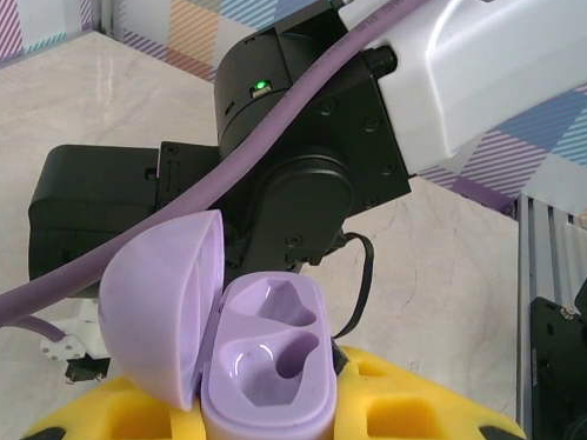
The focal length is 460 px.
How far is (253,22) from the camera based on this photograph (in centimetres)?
69.9

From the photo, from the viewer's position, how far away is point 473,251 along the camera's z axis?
0.574m

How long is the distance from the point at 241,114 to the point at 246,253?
0.054 meters

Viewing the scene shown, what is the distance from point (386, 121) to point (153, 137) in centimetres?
46.7

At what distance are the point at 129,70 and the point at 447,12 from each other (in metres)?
0.615

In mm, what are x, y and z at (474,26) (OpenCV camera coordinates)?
(56, -60, 144)

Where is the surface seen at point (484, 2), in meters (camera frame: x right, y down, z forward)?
(0.060, -0.069, 0.146)

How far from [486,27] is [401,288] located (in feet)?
1.248

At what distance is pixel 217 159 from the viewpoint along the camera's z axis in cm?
21.0

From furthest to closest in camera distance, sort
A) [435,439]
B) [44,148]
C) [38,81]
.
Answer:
[38,81] > [44,148] > [435,439]

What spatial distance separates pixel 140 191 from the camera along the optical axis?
0.186 meters

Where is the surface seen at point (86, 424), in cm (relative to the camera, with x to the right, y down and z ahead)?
(-2.9, 2.8, 6.3)

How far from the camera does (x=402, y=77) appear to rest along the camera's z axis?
0.147 meters

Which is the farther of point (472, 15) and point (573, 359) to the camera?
point (573, 359)

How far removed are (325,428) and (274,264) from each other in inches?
4.82

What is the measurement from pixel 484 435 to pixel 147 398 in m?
0.047

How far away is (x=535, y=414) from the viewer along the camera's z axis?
423mm

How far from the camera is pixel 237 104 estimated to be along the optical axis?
0.167 metres

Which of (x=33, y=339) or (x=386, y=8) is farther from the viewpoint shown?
(x=33, y=339)

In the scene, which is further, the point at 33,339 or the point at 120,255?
the point at 33,339

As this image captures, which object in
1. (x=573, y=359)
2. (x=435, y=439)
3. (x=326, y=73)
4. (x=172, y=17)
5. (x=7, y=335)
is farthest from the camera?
(x=172, y=17)

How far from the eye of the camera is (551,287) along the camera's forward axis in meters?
0.565

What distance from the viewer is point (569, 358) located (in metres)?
0.433
